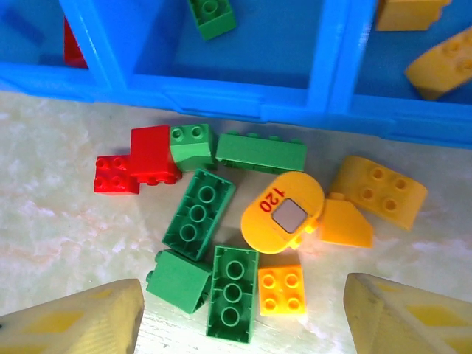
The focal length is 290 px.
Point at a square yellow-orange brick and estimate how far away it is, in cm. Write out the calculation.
Pixel: (281, 283)
Opposite edges: (280, 266), (283, 314)
Size in pixels = √((283 - 280)² + (314 - 266)²) = 48 px
Actual size ≈ 3.2 cm
Depth = focal length × actual size / size in pixels = 290 × 3.2 / 48 = 19.3 cm
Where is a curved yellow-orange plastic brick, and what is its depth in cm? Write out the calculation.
Pixel: (264, 235)
Opposite edges: (252, 247), (317, 182)
Size in pixels = √((317 - 252)² + (247 - 182)²) = 92 px
Actual size ≈ 6.3 cm
Depth = focal length × actual size / size in pixels = 290 × 6.3 / 92 = 19.9 cm
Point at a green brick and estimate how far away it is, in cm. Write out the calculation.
Pixel: (234, 265)
Opposite edges: (229, 339), (237, 248)
Size in pixels = √((237 - 229)² + (339 - 248)²) = 91 px
Actual size ≈ 6.3 cm
Depth = focal length × actual size / size in pixels = 290 × 6.3 / 91 = 20.1 cm
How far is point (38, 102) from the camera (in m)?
0.291
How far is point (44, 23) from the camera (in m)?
0.297
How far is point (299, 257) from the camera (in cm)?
22.0
